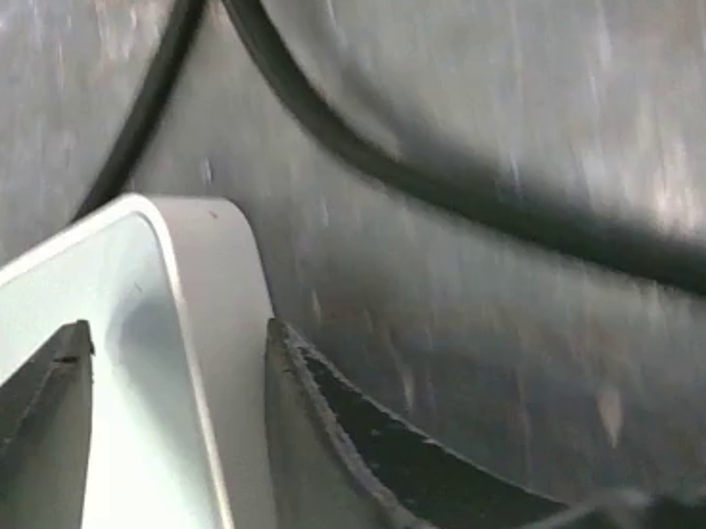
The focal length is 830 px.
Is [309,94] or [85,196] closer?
[309,94]

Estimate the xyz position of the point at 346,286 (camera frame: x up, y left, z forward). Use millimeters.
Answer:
(-4, 2, 146)

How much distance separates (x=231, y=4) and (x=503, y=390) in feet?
0.263

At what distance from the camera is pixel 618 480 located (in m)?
0.117

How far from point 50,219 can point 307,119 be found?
10.5 centimetres

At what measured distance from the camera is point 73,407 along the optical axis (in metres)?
0.115

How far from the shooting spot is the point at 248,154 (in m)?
0.160

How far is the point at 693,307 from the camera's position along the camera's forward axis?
110mm

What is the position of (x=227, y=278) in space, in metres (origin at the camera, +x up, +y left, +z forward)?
(-0.003, 0.023, 0.148)

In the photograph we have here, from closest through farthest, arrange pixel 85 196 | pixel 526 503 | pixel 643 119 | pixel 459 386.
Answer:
pixel 526 503 → pixel 643 119 → pixel 459 386 → pixel 85 196

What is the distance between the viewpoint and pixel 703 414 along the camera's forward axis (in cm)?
11.0

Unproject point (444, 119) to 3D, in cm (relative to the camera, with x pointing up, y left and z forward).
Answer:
(2.2, -1.3, 13.0)

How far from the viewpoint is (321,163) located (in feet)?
0.483

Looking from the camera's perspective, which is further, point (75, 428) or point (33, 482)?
point (75, 428)

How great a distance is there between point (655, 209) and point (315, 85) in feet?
0.200

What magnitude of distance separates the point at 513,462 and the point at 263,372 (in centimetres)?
4.0

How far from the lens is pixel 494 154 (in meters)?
0.125

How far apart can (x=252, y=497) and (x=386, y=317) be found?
0.038 meters

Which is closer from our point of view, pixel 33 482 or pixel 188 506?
pixel 33 482

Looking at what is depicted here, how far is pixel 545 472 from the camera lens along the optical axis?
0.124 metres

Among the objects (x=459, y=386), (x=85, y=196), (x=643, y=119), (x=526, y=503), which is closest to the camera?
(x=526, y=503)

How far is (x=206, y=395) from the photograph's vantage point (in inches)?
5.46

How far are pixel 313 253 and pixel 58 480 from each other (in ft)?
0.211
